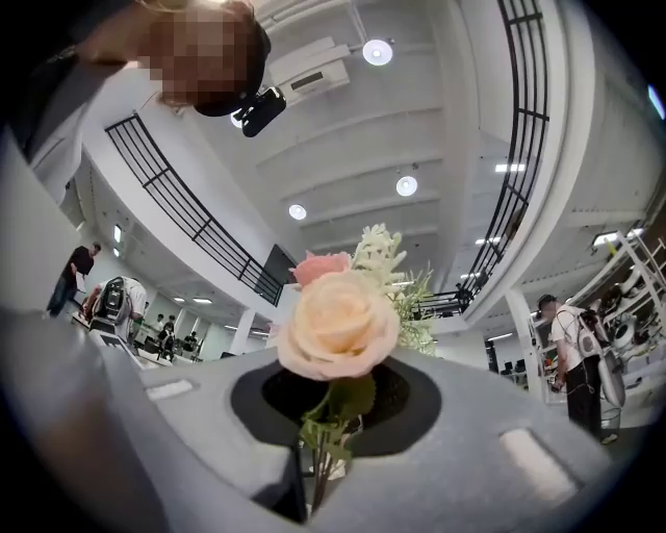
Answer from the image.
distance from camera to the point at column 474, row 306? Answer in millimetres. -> 3275 mm
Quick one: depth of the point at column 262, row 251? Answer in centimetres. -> 507.6 cm
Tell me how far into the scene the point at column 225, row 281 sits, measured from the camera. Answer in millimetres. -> 3391 mm
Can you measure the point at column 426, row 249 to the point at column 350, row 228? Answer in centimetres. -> 354.5 cm
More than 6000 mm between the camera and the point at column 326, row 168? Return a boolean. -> false
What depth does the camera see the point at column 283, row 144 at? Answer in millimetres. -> 3963 mm
